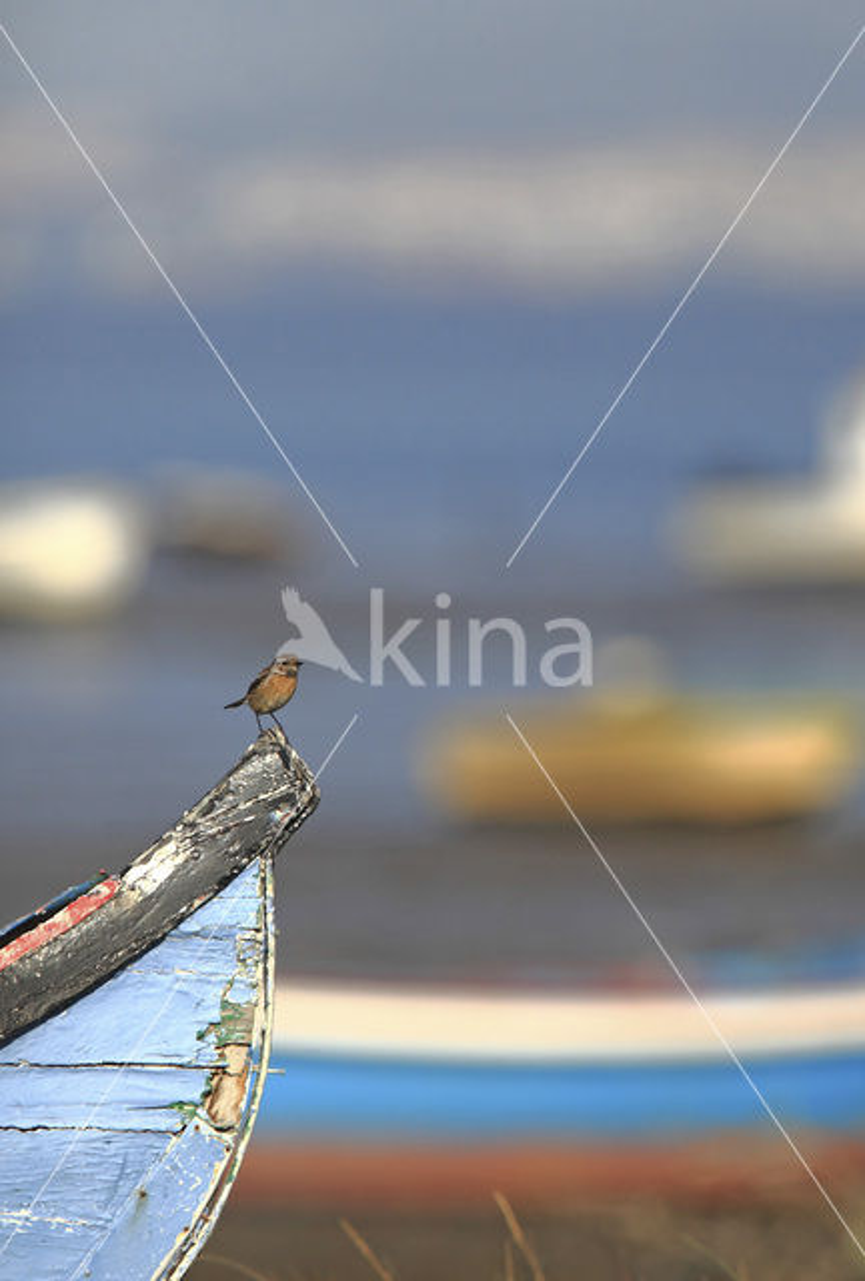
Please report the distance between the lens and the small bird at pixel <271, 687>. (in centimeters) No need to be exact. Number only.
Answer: 322
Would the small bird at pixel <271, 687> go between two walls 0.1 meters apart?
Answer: Yes.
